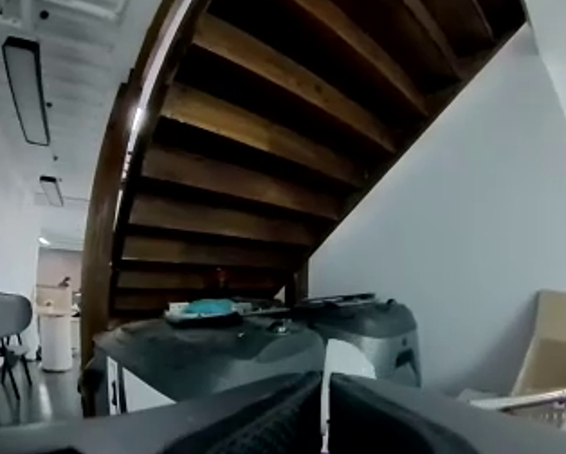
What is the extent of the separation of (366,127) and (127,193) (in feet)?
3.703

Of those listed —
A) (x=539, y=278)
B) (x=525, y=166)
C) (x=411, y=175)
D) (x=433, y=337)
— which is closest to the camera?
(x=539, y=278)

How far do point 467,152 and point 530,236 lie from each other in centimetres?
52.6

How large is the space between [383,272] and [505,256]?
0.671 metres

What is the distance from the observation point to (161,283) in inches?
64.56

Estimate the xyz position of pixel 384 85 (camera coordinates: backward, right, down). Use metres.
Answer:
(-1.103, 0.440, -0.650)

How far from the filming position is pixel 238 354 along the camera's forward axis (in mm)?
498

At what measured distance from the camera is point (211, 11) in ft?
2.671

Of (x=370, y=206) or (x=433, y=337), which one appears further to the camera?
(x=370, y=206)

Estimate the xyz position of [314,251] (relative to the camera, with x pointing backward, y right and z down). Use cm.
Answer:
(-186.1, 21.4, 16.8)

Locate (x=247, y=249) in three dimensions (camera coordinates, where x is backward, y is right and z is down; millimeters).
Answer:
(-1776, -230, 145)

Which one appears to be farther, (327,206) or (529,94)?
(327,206)

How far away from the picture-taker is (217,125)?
3.390ft

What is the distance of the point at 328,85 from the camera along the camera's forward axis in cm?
111.0

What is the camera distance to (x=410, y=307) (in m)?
1.326

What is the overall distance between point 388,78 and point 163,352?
1265 millimetres

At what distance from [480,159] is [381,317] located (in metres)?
0.930

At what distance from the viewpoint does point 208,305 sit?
85.0cm

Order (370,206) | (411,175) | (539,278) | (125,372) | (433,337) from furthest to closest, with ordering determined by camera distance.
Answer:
(370,206)
(411,175)
(433,337)
(539,278)
(125,372)

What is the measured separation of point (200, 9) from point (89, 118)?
79.40 inches

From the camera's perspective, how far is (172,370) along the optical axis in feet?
1.528

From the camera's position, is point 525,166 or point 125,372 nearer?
point 125,372

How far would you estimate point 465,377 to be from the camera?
40.66 inches
